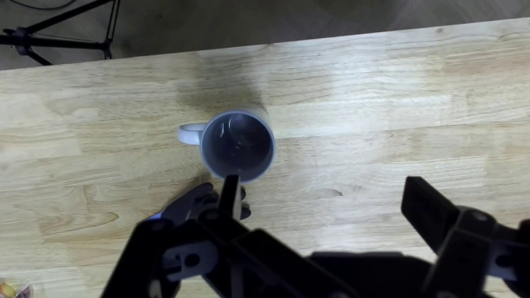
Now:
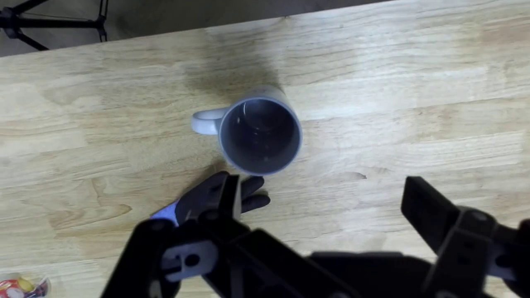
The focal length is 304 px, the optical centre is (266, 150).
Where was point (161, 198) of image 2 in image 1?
[148, 207]
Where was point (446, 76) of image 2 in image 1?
[414, 103]
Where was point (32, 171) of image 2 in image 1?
[27, 176]
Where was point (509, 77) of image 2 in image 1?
[471, 105]
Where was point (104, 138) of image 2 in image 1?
[98, 147]
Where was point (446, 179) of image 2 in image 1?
hidden
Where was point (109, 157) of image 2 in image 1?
[101, 166]
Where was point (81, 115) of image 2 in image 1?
[79, 125]
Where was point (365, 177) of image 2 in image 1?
[341, 194]
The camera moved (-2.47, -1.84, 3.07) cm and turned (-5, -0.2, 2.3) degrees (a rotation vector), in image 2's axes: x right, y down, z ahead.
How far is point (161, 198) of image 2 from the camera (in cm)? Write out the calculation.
Same point in image 1: (148, 207)
Lens distortion: small
With the camera's turn undone = (148, 207) rotated by (5, 0.2, -2.3) degrees = (153, 184)
Parallax in y = 184 - 198 = -14 px
Pixels from centre = 184 - 150 = 34 px
Depth = (focal length * move down - pixels from centre * move ahead) / parallax = (304 * (-1.84) - 34 * 3.07) / (-14) = (-559.36 - 104.38) / (-14) = -663.74 / (-14) = 47.4 cm
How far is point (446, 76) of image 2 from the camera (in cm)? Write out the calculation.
Same point in image 1: (414, 103)
Lens distortion: small
With the camera's turn undone = (414, 103) rotated by (5, 0.2, -2.3) degrees = (415, 69)
Parallax in x = 415 - 446 = -31 px
Pixels from centre = 415 - 266 = 149 px
Depth = (focal length * move right - pixels from centre * move ahead) / parallax = (304 * (-2.47) - 149 * 3.07) / (-31) = (-750.88 - 457.43) / (-31) = -1208.31 / (-31) = 39.0 cm
